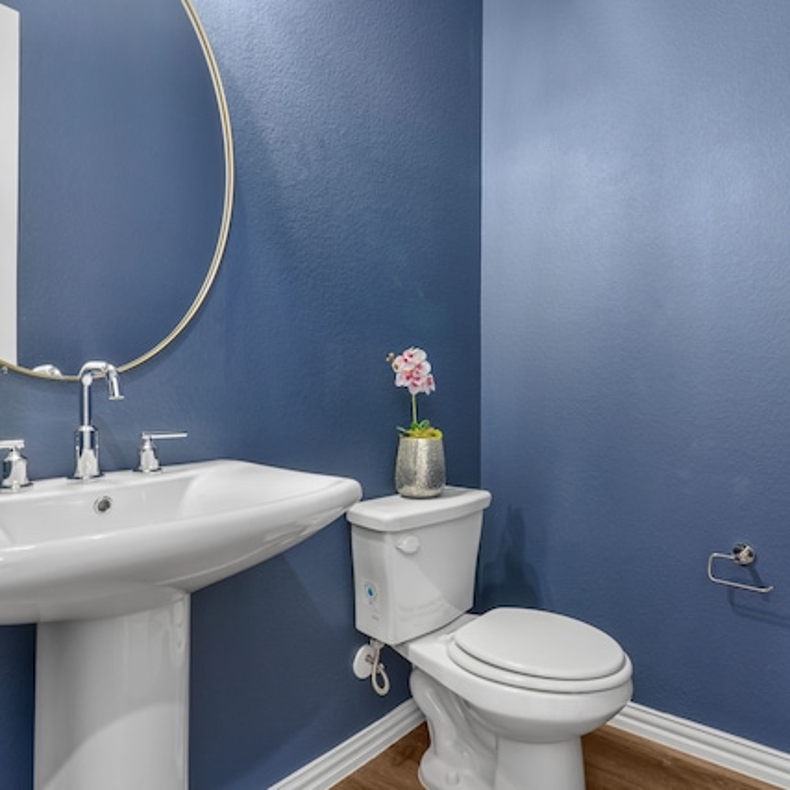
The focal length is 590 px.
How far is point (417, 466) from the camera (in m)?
1.620
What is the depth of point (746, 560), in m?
1.574
